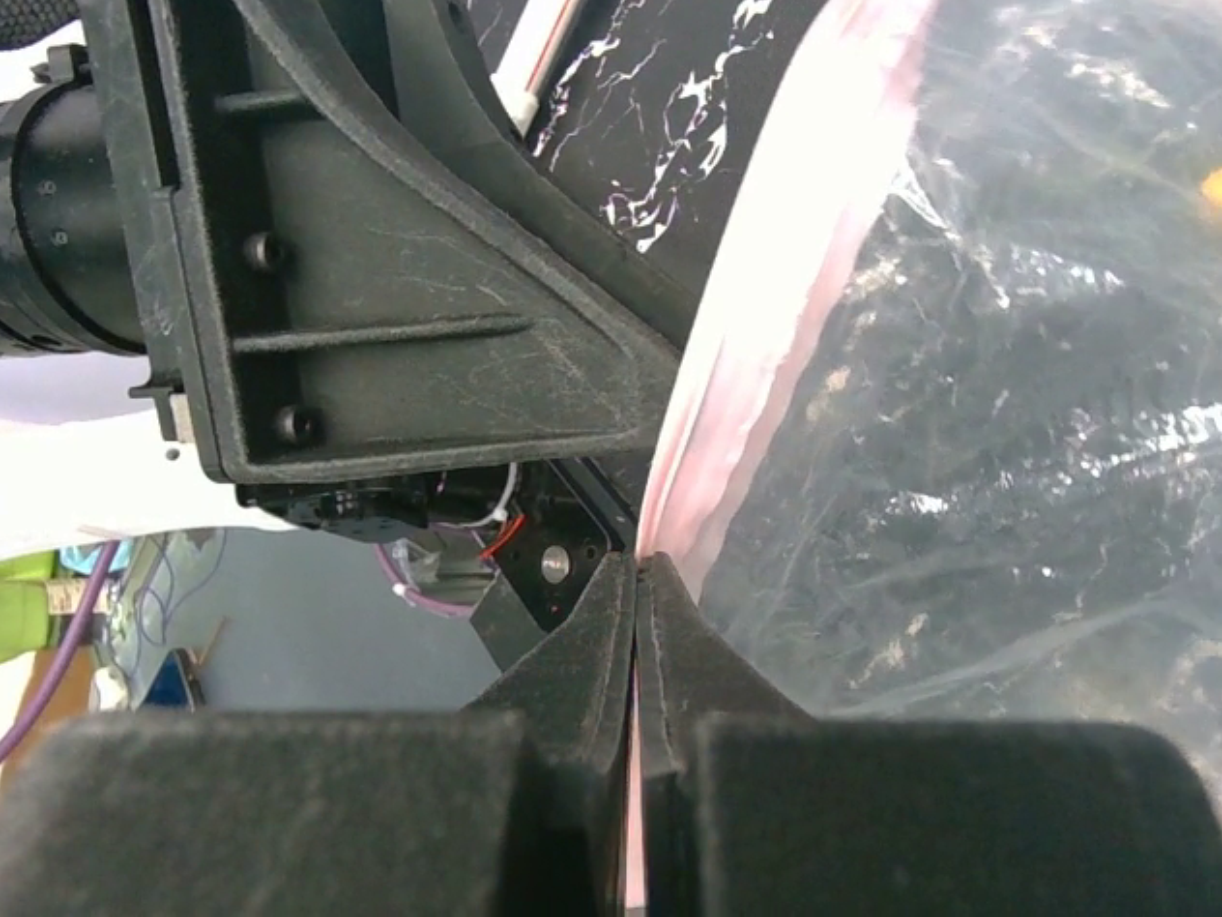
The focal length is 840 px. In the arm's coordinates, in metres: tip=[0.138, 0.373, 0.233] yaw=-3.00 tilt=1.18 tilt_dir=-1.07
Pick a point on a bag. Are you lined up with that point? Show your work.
Bag: pixel (1083, 434)
Going straight down, the gripper lands at: (1003, 586)
Offset right in the image ≈ 0.033 m
Offset up in the image ≈ 0.054 m
Image right, in the arm's axes = (cos(yaw), sin(yaw)) = (cos(-3.00), sin(-3.00)) = (-0.990, -0.141)
Image up, in the arm's axes = (-sin(yaw), cos(yaw)) = (0.141, -0.990)
Move = offset right × image right + offset up × image up = 0.033 × (-0.990, -0.141) + 0.054 × (0.141, -0.990) = (-0.025, -0.058) m
New position = tip + move = (0.138, 0.373) + (-0.025, -0.058) = (0.113, 0.315) m
Length of the move = √((-0.025)² + (-0.058)²) = 0.063 m
Lined up (within 0.02 m)? 0.063 ≥ 0.02, so no
